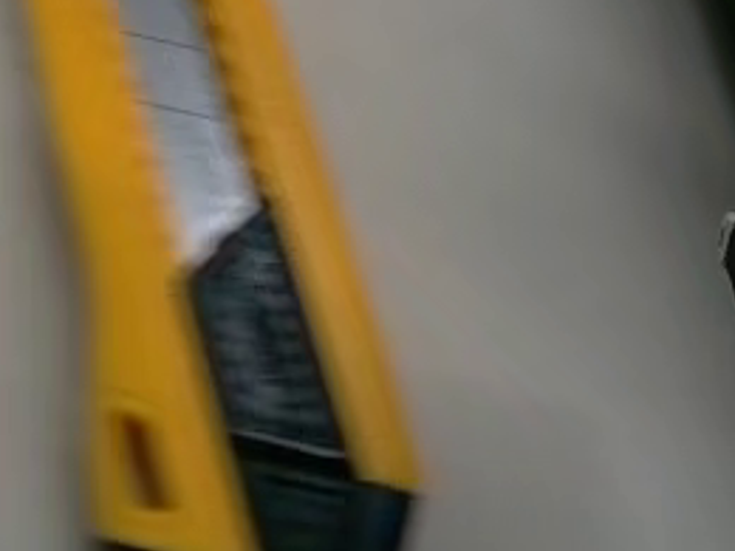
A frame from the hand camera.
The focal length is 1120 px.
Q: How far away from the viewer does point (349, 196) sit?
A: 5.3 inches
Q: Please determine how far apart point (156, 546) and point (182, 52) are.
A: 2.2 inches
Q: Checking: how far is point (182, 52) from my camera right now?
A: 5.2 inches
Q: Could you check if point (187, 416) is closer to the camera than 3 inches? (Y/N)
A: N
